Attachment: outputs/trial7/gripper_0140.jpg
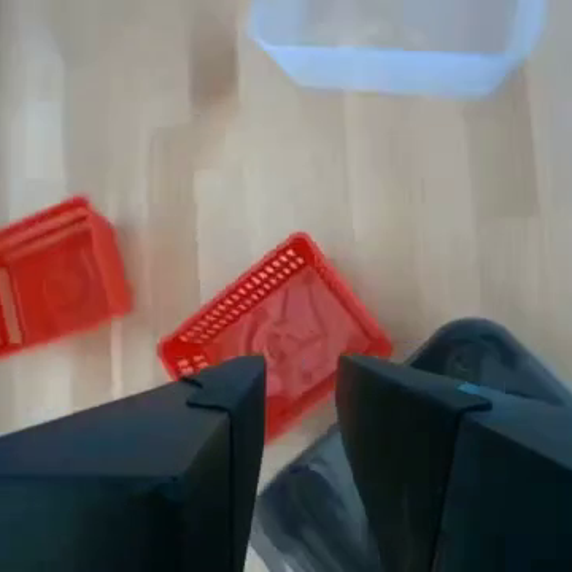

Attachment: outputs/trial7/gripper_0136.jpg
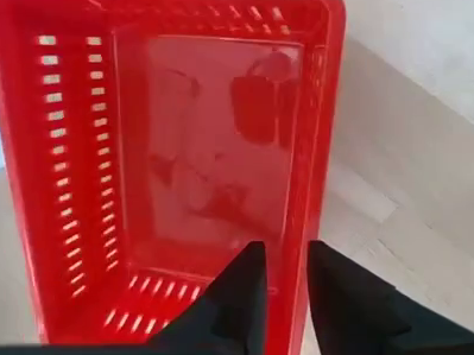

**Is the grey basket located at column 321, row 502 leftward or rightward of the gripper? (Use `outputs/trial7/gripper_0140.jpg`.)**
right

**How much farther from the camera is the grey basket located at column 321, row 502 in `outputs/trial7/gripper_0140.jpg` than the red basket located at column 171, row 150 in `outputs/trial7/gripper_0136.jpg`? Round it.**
6 inches

